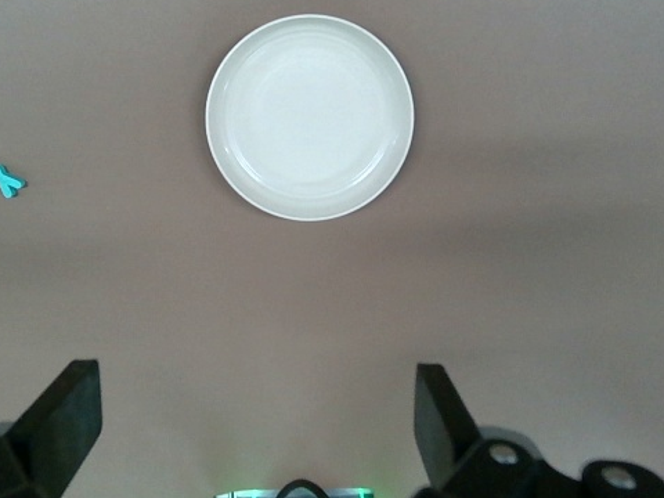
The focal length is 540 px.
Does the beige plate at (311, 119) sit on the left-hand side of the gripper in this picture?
No.
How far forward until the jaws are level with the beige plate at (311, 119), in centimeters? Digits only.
37.7
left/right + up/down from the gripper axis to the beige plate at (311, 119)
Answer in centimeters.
right: 2.8 and up: 7.7
